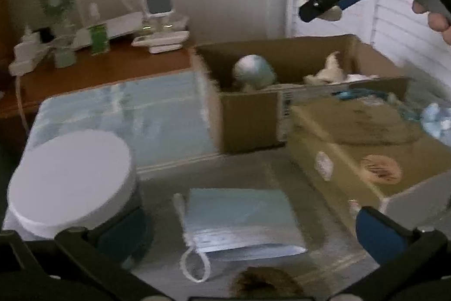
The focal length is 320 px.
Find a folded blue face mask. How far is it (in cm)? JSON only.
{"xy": [242, 225], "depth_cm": 21.2}
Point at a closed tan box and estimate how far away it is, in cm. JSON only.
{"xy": [368, 153], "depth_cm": 22.3}
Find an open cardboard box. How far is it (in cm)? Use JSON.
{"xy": [255, 110], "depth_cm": 29.3}
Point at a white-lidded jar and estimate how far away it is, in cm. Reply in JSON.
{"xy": [75, 188], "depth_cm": 18.2}
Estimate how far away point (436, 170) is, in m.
0.209
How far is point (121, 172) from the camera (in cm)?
19.6
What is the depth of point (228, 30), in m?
1.018
